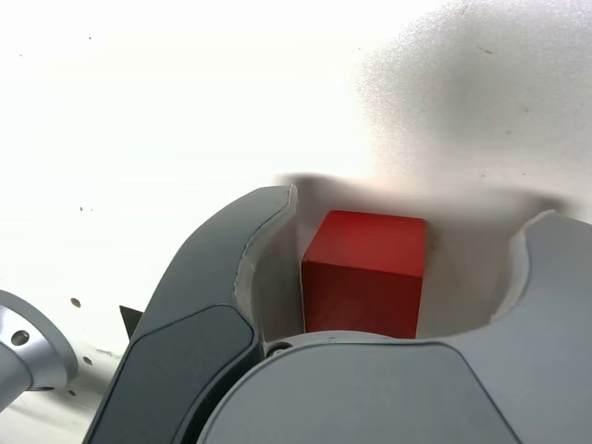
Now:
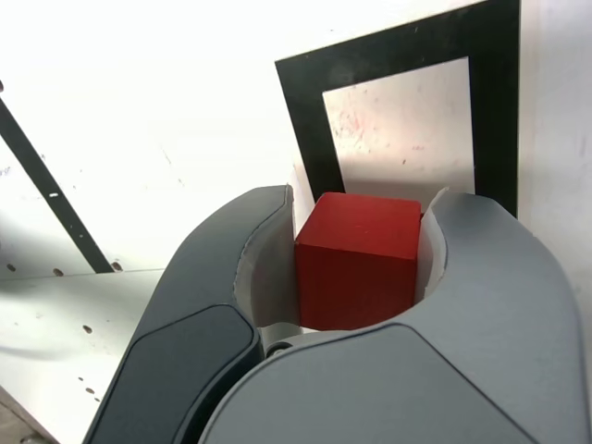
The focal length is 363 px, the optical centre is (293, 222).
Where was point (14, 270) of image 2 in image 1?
[73, 394]
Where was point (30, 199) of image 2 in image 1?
hidden
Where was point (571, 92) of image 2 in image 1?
out of view
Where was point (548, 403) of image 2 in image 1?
on the gripper
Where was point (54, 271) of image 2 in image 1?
hidden
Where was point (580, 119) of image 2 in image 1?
out of view
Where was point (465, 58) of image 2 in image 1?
out of view
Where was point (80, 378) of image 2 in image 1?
out of view
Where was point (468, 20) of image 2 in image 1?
out of view
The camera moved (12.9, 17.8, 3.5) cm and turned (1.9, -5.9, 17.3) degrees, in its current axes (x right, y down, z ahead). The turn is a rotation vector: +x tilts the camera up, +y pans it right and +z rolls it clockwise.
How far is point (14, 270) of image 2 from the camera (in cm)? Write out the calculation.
Match in image 1: (73, 394)
Lens distortion: small
With the camera's turn undone = (73, 394) rotated by (-1.9, 5.9, -17.3) degrees = (177, 451)
Shift in y = 451 − 270 = 181 px
Pixels from centre = 451 − 222 = 229 px
Depth = (focal length × move down − pixels from centre × move ahead) ÷ shift = (363 × 17.8 − 229 × 3.5) ÷ 181 = (6461.4 − 801.5) ÷ 181 = 5659.9 ÷ 181 = 31.3 cm
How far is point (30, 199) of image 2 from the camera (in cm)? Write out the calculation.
Match in image 1: hidden, so can't triangulate
Depth by eye ≈ 25.4 cm
